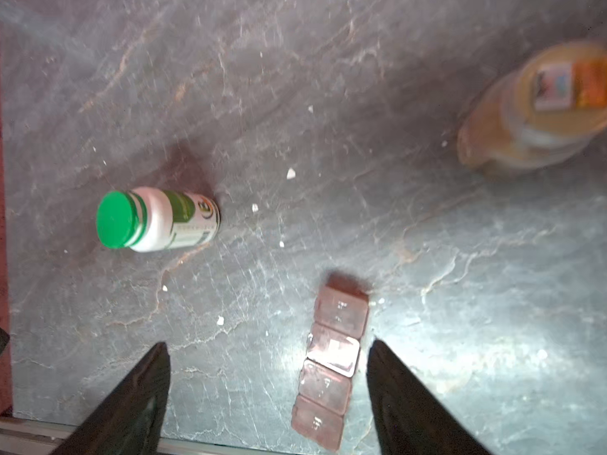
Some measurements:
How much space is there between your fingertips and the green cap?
roughly 160 mm

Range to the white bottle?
Looks like 214 mm.

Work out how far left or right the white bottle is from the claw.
85 mm left or so.

